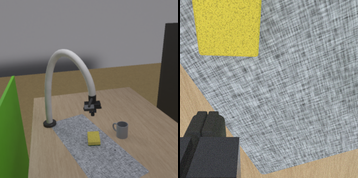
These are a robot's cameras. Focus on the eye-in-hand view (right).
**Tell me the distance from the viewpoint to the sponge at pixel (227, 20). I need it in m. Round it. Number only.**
0.17

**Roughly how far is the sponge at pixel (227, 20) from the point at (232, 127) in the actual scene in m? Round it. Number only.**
0.19

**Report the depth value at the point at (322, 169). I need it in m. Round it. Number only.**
0.38

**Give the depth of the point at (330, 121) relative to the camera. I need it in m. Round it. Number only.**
0.30

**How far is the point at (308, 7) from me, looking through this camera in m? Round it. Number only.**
0.20

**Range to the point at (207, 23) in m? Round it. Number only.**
0.17

